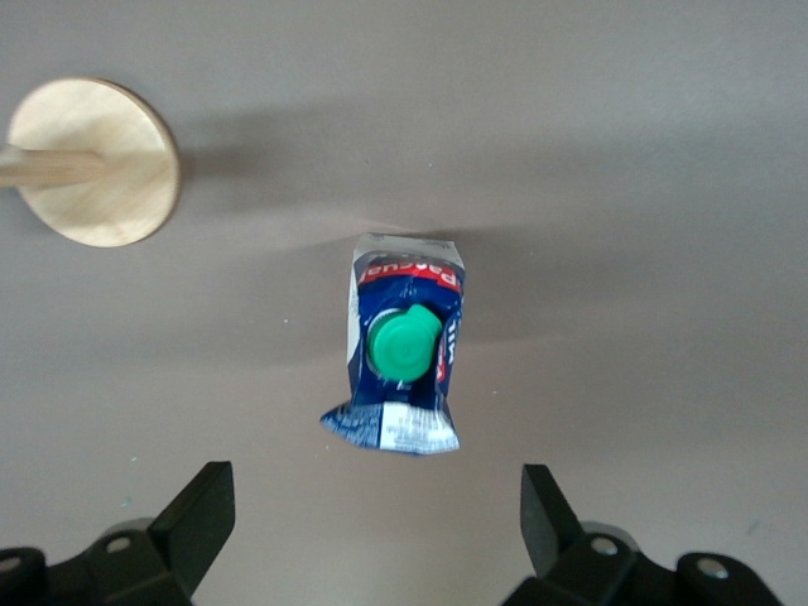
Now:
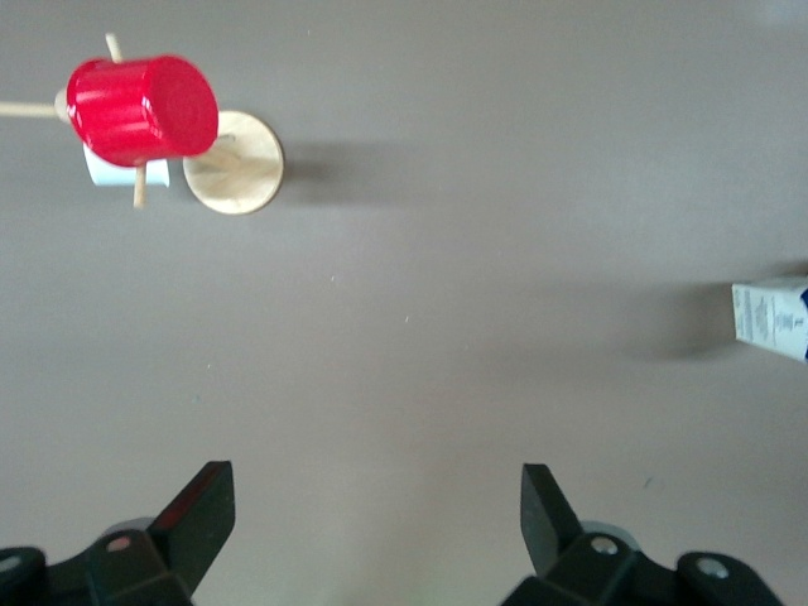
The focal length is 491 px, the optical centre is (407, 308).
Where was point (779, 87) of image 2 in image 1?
out of view
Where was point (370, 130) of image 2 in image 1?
[306, 83]
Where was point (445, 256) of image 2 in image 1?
hidden
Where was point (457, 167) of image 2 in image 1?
[454, 127]
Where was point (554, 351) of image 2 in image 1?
[620, 381]
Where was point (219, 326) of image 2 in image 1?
[134, 405]
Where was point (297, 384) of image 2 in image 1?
[262, 467]
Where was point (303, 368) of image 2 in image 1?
[266, 445]
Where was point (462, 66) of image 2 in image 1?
out of view
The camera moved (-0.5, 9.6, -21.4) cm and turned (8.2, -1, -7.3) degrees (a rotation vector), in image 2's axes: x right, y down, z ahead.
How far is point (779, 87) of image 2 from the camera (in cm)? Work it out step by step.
In image 1: out of view, so can't triangulate
Estimated depth ≈ 57.5 cm
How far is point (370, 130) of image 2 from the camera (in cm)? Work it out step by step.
In image 1: (306, 83)
Lens distortion: small
Corrected for the turn = (306, 83) rotated by (-8.2, 1, 7.3) degrees = (343, 154)
Disparity in x = 343 − 370 = -27 px
Pixels from centre = 343 − 407 = -64 px
Depth = (focal length × move right − pixels from centre × move ahead) / disparity = (491 × (-0.5) − (-64) × (-21.4)) / (-27) = (-245.5 − 1369.6) / (-27) = -1615.1 / (-27) = 59.8 cm
